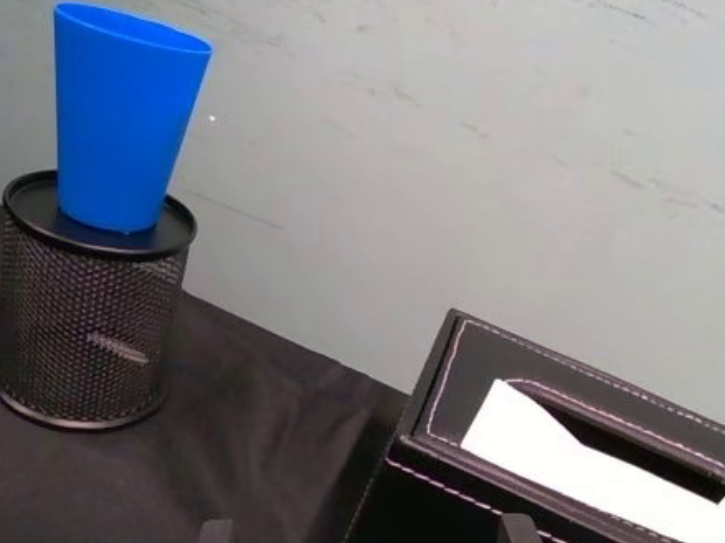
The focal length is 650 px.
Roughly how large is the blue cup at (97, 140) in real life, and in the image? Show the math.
Physical span ≈ 9.4 cm
Edge pixels: (73, 218), (137, 17)
Apparent span = sqrt((137 - 73)^2 + (218 - 17)^2) = 211 px
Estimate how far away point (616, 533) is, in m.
0.20
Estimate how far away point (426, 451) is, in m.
0.21
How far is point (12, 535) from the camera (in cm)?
24.8
